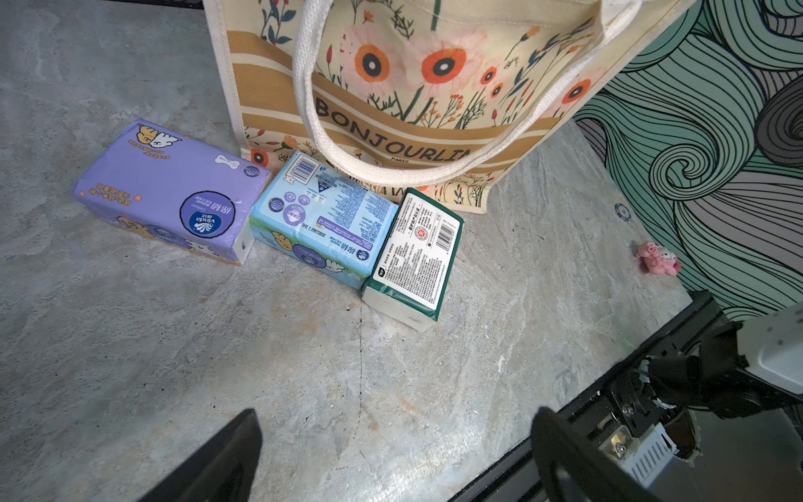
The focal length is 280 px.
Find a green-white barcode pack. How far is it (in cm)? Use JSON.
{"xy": [417, 256], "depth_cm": 32.2}
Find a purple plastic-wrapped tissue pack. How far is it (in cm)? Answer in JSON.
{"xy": [170, 195], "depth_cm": 26.8}
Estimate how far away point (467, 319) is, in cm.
38.2
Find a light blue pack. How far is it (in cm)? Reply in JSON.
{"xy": [321, 222], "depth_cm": 30.4}
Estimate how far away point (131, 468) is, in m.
0.235
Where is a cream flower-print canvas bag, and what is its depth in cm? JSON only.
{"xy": [434, 87], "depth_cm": 22.9}
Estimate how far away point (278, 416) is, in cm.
27.9
